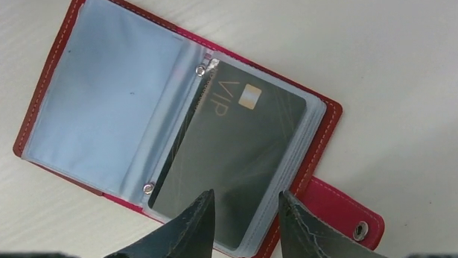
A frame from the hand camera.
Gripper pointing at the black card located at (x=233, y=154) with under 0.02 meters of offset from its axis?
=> Yes
